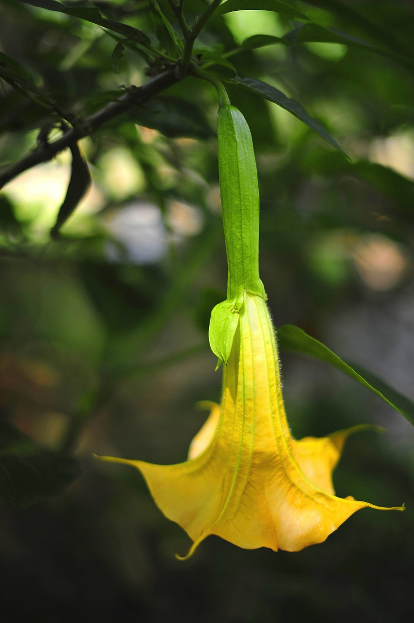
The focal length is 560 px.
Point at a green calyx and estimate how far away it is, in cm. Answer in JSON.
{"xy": [236, 226], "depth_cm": 29.4}
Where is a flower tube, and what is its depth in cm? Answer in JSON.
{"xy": [251, 410], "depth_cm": 29.0}
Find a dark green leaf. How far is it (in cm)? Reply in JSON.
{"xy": [287, 106], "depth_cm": 29.5}
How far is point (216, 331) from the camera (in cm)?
29.1
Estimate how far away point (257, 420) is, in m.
0.290
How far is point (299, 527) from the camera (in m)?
0.285
